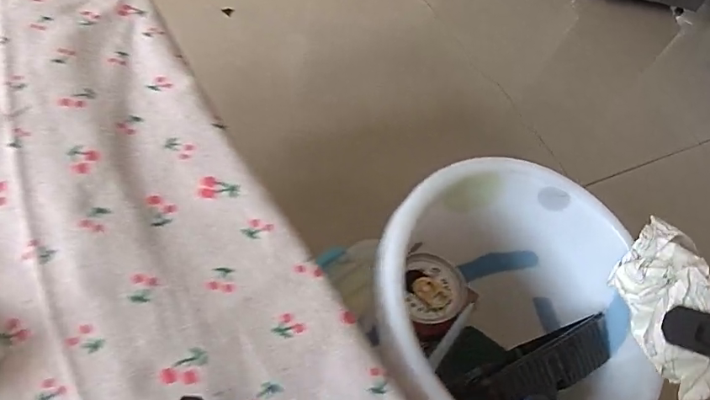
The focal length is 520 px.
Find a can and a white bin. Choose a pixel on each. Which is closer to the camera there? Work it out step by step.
Can: pixel (437, 294), depth ≈ 31.1 cm
White bin: pixel (531, 241), depth ≈ 36.1 cm
Comparison: 31.1 < 36.1
Answer: can
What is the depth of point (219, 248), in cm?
22.0
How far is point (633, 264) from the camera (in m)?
0.236
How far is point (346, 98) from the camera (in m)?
0.741
